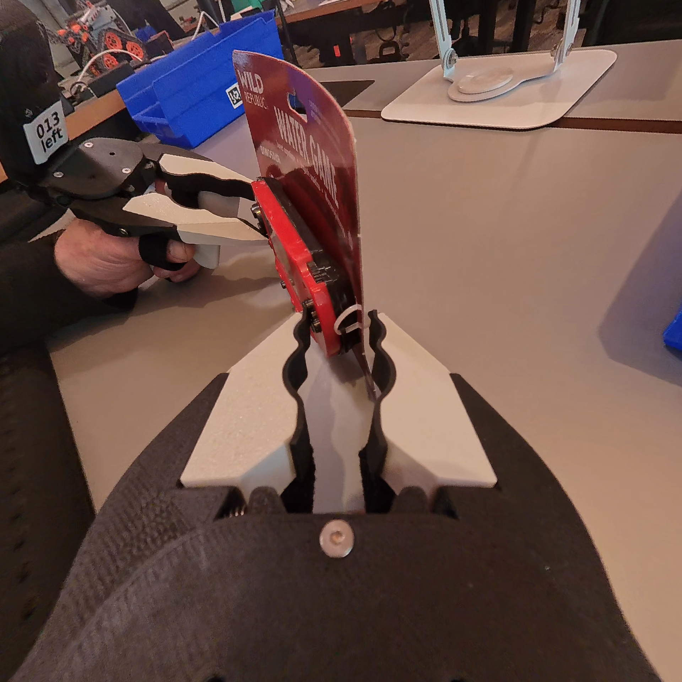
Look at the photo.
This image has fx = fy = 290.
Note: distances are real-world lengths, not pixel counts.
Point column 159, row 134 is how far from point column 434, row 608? I get 80.6 cm.
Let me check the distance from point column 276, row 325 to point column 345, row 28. Around 237.2 cm, point to point.
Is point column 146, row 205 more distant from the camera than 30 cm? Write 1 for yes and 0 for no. 0
